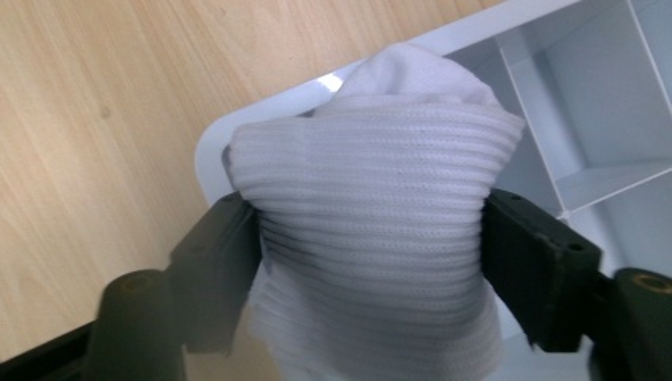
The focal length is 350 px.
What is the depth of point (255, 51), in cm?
19.1
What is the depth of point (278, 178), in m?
0.083
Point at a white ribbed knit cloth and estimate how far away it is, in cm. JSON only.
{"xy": [365, 178], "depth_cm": 7.7}
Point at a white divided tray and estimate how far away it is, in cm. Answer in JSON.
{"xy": [572, 62], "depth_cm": 17.9}
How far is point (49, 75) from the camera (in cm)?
18.7
